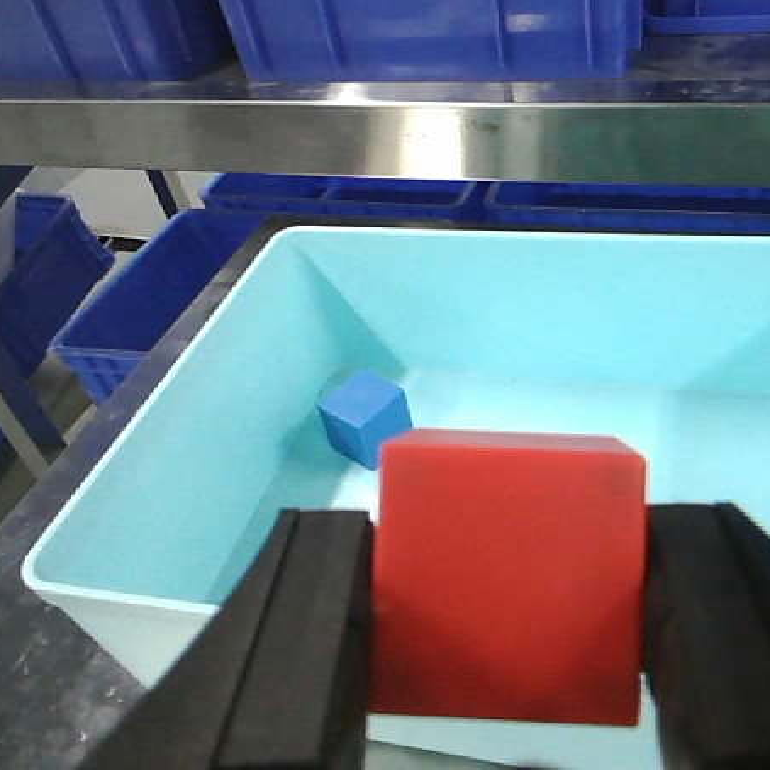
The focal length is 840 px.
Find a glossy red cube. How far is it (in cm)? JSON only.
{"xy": [514, 575], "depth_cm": 10.4}
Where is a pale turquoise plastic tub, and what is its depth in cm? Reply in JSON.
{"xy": [167, 467], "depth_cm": 36.1}
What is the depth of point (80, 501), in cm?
31.3
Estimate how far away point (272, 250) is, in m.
0.439
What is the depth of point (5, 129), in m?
0.671
